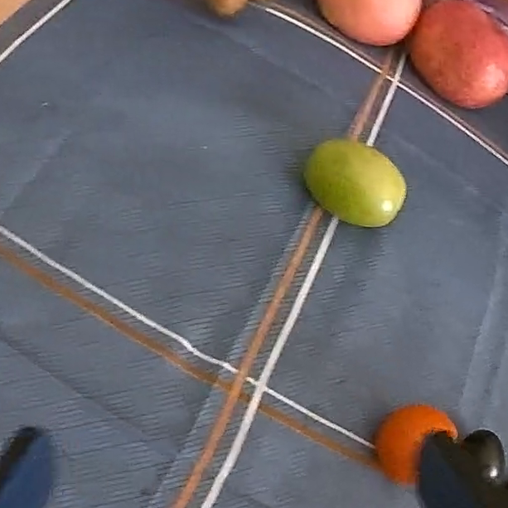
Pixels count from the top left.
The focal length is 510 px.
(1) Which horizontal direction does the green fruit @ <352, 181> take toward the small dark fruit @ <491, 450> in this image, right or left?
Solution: right
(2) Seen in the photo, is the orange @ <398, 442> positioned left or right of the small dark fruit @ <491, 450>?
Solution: left
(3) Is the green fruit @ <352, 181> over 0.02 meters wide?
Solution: yes
